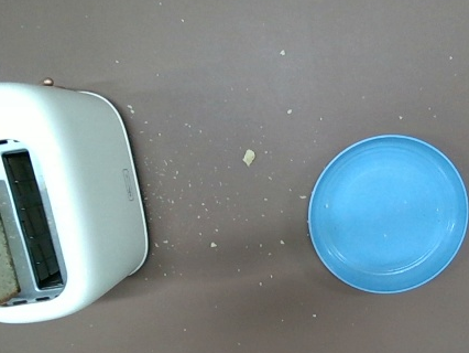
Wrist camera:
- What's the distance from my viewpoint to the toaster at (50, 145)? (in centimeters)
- 37.4 cm
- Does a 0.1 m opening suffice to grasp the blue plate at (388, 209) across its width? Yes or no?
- no
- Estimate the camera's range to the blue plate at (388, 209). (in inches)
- 21.4 in
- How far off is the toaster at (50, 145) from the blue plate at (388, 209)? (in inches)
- 14.9 in
